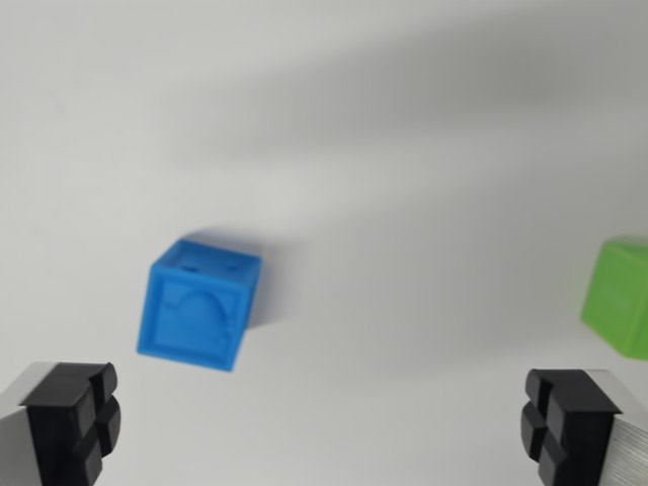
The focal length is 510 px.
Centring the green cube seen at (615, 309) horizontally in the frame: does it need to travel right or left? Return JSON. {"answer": "left"}
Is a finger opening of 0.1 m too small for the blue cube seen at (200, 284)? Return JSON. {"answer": false}
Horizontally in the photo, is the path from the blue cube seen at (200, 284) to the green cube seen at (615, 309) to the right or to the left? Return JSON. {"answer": "right"}
